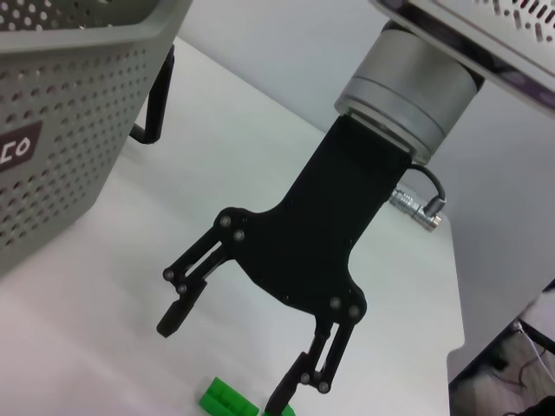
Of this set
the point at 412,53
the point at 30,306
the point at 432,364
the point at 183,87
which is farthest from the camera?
the point at 183,87

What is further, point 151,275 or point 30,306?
point 151,275

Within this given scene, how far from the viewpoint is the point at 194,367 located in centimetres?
31.7

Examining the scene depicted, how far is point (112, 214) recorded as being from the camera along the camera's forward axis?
397 mm

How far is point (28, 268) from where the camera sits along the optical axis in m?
0.313

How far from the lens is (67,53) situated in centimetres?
21.5

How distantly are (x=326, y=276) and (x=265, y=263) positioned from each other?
0.100ft

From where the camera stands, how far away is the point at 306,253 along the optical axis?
258 mm

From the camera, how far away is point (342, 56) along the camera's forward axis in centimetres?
83.6

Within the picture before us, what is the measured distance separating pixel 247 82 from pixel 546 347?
2.384 meters

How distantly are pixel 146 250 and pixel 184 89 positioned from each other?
14.40 inches

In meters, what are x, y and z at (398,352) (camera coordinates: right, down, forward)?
(0.107, 0.119, 0.449)

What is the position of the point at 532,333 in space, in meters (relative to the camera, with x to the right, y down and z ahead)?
(1.283, 0.599, 2.623)

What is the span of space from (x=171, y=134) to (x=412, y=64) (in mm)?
370

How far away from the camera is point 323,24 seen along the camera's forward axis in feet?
2.715

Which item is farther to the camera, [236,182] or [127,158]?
[236,182]

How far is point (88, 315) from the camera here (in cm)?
30.8

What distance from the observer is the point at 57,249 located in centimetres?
33.8

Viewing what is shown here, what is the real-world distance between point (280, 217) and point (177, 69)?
0.549 meters

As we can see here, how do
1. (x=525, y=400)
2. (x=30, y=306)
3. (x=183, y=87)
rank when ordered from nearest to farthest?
(x=30, y=306)
(x=183, y=87)
(x=525, y=400)

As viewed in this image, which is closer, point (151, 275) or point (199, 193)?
point (151, 275)

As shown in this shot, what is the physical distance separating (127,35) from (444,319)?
43.1cm

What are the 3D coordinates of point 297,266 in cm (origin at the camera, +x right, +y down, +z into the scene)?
(1.2, 2.7, 25.9)
